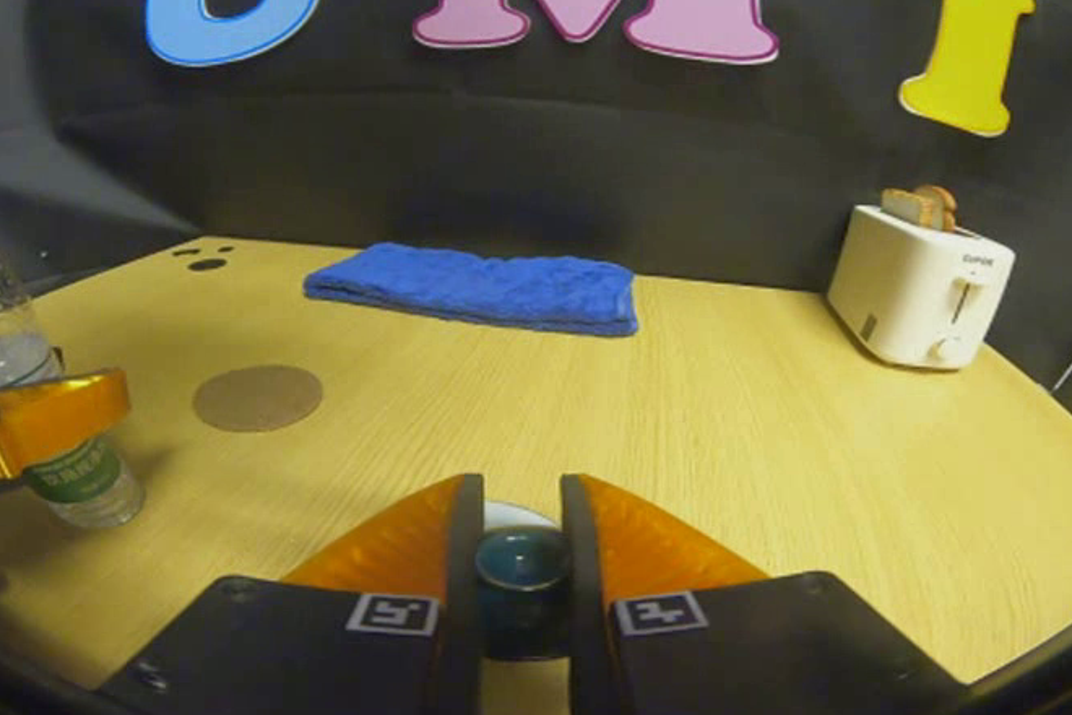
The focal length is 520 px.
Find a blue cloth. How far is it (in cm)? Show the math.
Pixel: (562, 293)
Endpoints: (313, 272), (630, 300)
Size in pixels = sqrt((630 - 313)^2 + (300 - 272)^2) = 318 px
Real size: about 34.7 cm
Distance from the camera = focal length * real size / size in pixels = 520 * 34.7 / 318 = 56.7 cm
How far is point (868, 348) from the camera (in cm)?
45.2
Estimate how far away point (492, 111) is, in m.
0.558
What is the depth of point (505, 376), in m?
0.414
